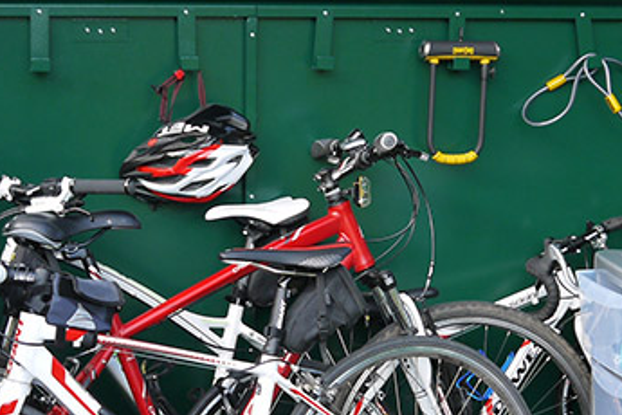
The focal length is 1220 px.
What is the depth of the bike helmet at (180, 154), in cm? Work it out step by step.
Endpoints: (127, 191), (254, 135)
Actual size ≈ 38.7 cm
Apparent size = √((254 - 127)² + (191 - 135)²) = 139 px
Distance = focal length · actual size / apparent size = 1220 · 38.7 / 139 = 339.7 cm
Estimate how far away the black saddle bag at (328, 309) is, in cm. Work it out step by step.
Endpoints: (281, 342), (363, 295)
Actual size ≈ 24.9 cm
Apparent size = √((363 - 281)² + (342 - 295)²) = 95 px
Distance = focal length · actual size / apparent size = 1220 · 24.9 / 95 = 319.8 cm
